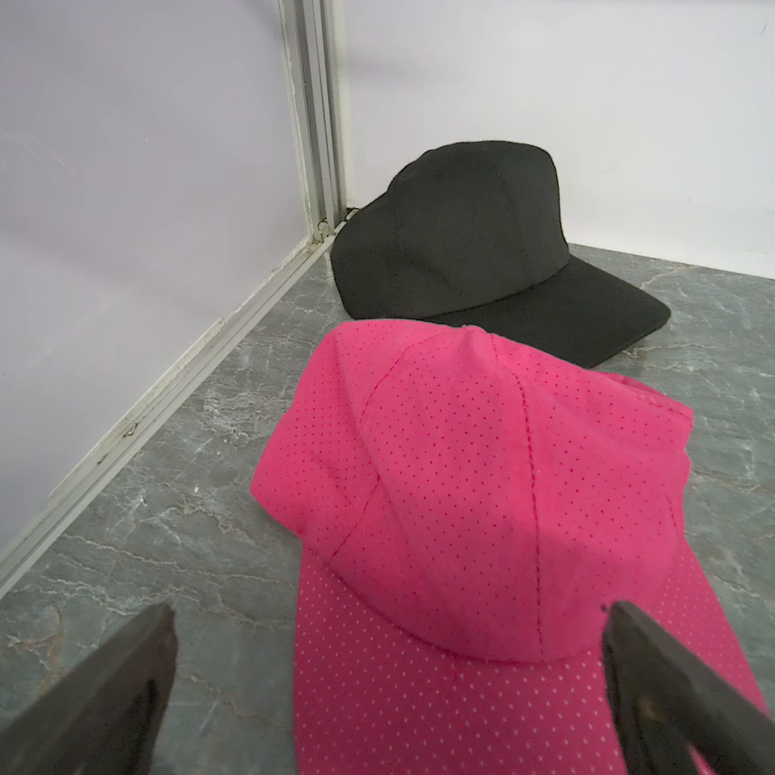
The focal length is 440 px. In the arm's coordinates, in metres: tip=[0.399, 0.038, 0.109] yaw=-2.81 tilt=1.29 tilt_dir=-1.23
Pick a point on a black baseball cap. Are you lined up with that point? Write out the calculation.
Black baseball cap: at (453, 251)
Spot straight below the gripper: (381, 724)
Gap right in the image ~ 0.050 m
Gap up in the image ~ 0.239 m
Image right, in the arm's axes = (cos(yaw), sin(yaw)) = (cos(-2.81), sin(-2.81)) = (-0.946, -0.326)
Image up, in the arm's axes = (-sin(yaw), cos(yaw)) = (0.326, -0.946)
Move = gap right * image right + gap up * image up = 0.050 * (-0.946, -0.326) + 0.239 * (0.326, -0.946) = (0.031, -0.242) m
New position = tip + move = (0.399, 0.038) + (0.031, -0.242) = (0.430, -0.204) m
Distance to move = sqrt(0.031**2 + (-0.242)**2) = 0.244 m
Lined up (within 0.02 m)? 0.244 >= 0.02, so no
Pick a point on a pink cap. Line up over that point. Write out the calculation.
Pink cap: at (475, 475)
Spot straight below the gripper: (381, 724)
Gap right in the image ~ 0.038 m
Gap up in the image ~ 0.070 m
Image right, in the arm's axes = (cos(yaw), sin(yaw)) = (cos(-2.81), sin(-2.81)) = (-0.946, -0.326)
Image up, in the arm's axes = (-sin(yaw), cos(yaw)) = (0.326, -0.946)
Move = gap right * image right + gap up * image up = 0.038 * (-0.946, -0.326) + 0.070 * (0.326, -0.946) = (-0.013, -0.079) m
New position = tip + move = (0.399, 0.038) + (-0.013, -0.079) = (0.386, -0.041) m
Distance to move = sqrt((-0.013)**2 + (-0.079)**2) = 0.080 m
Lined up to begin with (within 0.02 m)? 0.080 >= 0.02, so no
